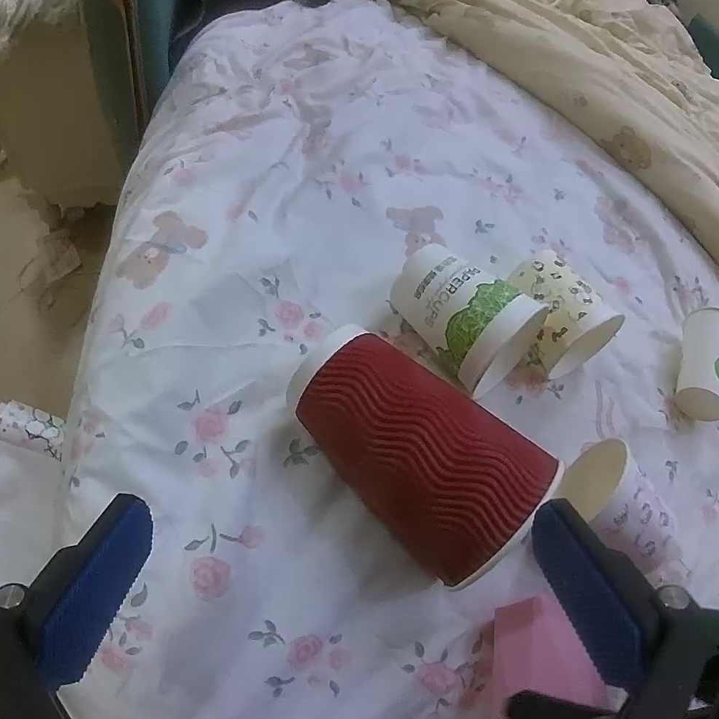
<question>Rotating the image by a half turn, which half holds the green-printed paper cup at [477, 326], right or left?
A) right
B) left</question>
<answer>B</answer>
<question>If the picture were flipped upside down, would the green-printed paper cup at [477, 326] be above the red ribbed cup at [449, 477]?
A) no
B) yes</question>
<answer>A</answer>
